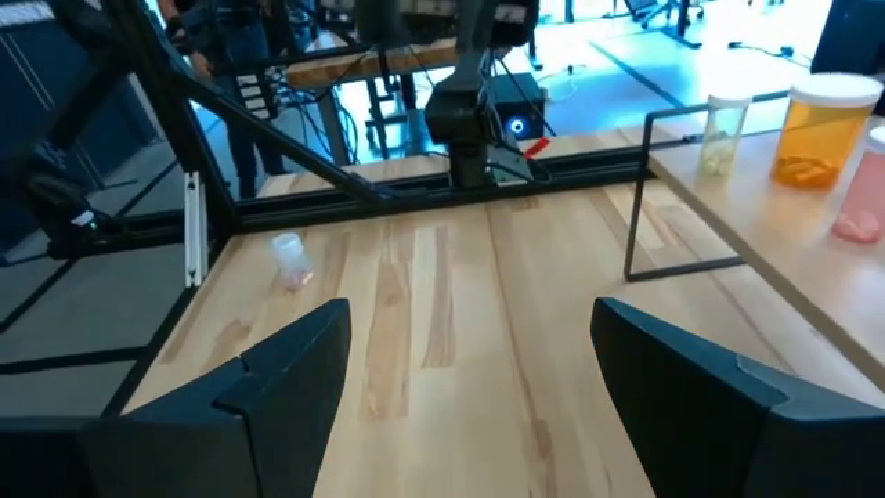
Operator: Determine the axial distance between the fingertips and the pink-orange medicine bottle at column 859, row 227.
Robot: 14.6 centimeters.
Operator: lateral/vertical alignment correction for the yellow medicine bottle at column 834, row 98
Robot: 22.7 centimeters to the right, then 4.4 centimeters up.
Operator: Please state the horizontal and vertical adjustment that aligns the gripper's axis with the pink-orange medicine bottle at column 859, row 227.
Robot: 23.0 centimeters to the right, then 2.5 centimeters down.
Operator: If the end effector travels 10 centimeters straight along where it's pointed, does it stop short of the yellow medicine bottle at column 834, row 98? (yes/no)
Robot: Yes.
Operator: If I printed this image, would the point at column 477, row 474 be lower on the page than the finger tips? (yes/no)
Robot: Yes.
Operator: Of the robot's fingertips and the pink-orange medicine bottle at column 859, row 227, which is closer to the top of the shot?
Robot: The pink-orange medicine bottle at column 859, row 227.
